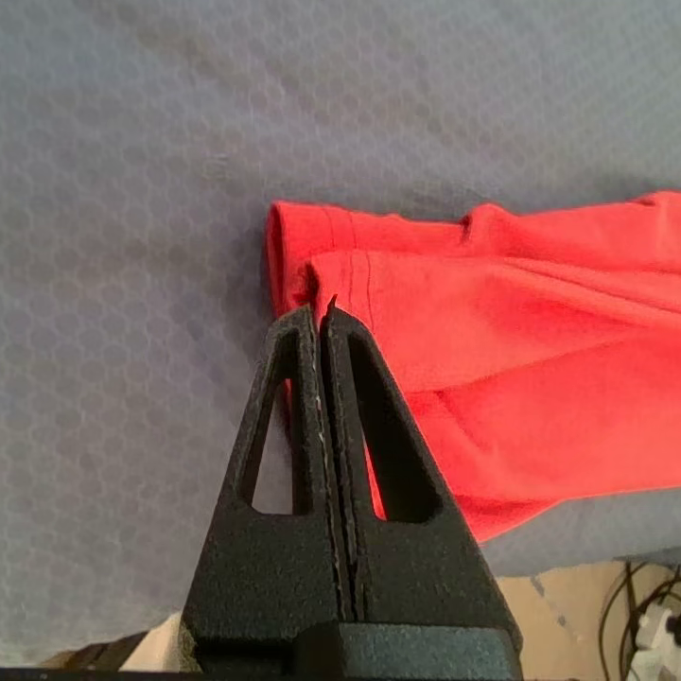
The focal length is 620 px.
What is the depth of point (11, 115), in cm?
16.9
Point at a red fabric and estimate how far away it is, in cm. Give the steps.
Pixel: (621, 341)
Edge pixels: (566, 210), (574, 497)
Size in pixels = √((574 − 566)² + (497 − 210)²) = 287 px
Real size ≈ 11.7 cm
Depth = focal length × real size / size in pixels = 620 × 11.7 / 287 = 25.3 cm
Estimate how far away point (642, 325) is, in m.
0.25
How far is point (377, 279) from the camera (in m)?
0.17
